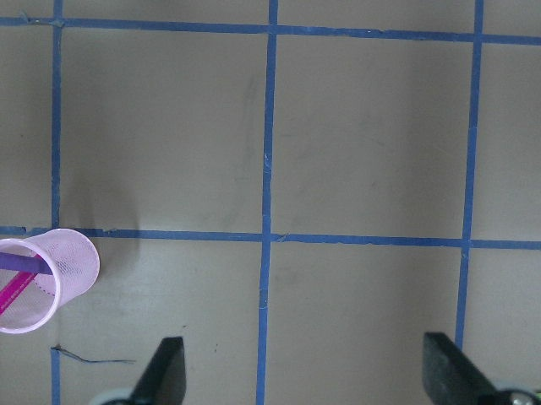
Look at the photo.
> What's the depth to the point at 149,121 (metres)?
It's about 0.455 metres away.
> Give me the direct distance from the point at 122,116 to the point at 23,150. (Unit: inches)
4.8 inches
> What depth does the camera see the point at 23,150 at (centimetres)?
That's 45.5 centimetres.
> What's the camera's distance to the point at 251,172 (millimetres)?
The depth is 461 millimetres.
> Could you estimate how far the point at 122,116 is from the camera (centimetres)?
I'd say 45.4 centimetres.
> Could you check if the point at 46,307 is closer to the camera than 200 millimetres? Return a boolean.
false
